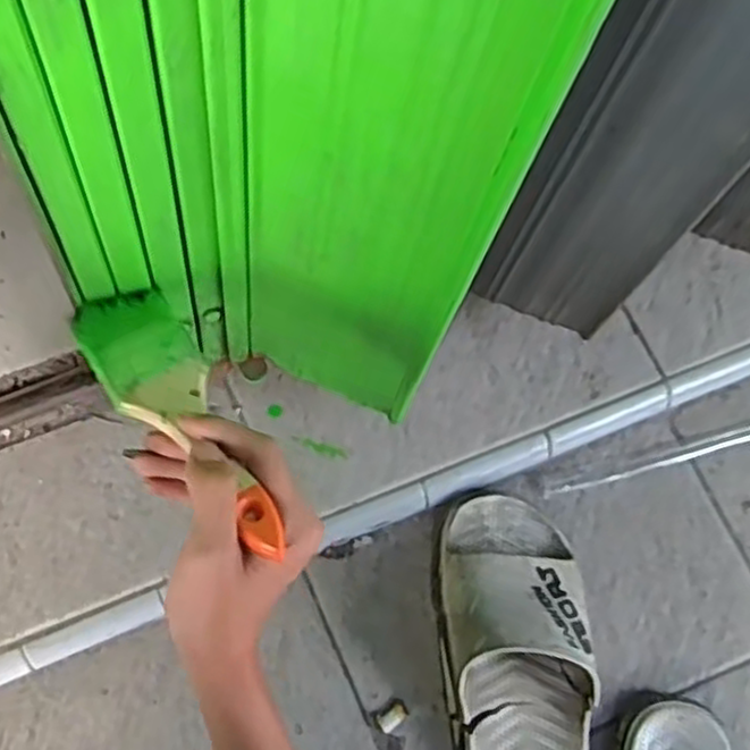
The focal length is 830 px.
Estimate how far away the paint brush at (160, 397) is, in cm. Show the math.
Edges: (108, 298), (275, 562)
True size across the view ≈ 14.8 cm
Size in pixels = √((275 - 108)² + (562 - 298)²) = 312 px
Distance = focal length × true size / size in pixels = 830 × 14.8 / 312 = 39.4 cm
